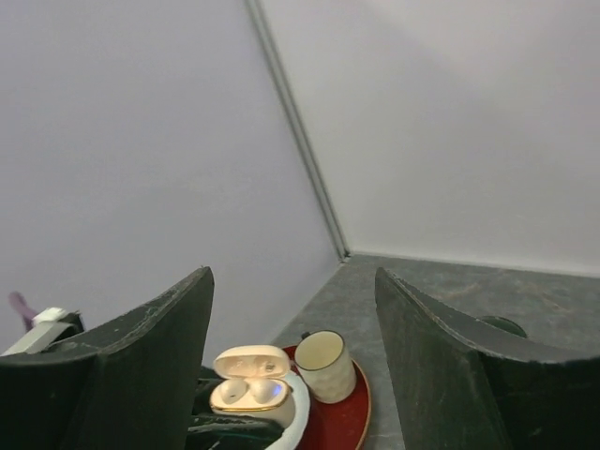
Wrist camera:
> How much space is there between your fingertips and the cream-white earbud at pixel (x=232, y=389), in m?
0.121 metres
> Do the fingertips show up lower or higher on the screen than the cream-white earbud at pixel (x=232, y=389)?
higher
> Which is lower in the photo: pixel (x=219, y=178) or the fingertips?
the fingertips
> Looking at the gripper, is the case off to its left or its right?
left
